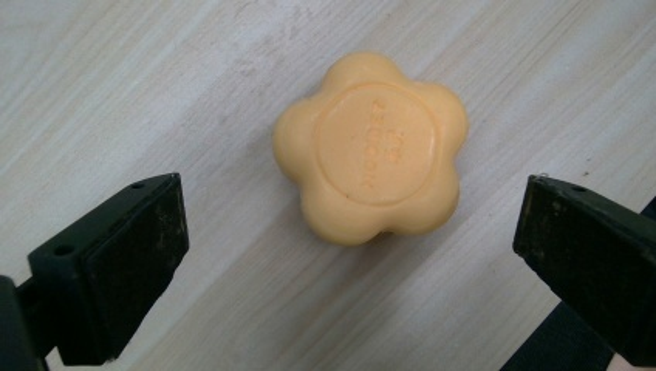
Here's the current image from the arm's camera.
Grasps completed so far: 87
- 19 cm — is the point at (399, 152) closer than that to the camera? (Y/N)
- Y
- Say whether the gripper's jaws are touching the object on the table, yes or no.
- No, they are not.
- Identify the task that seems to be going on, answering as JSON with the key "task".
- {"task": "picking up the flower-shaped object from the table"}
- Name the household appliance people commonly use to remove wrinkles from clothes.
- An iron.
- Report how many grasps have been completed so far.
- So far, 87 grasps have been completed.
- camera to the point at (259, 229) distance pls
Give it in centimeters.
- 13.4 cm
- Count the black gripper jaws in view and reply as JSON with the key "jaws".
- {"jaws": 2}
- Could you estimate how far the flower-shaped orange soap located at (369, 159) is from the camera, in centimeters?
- 10.2 cm
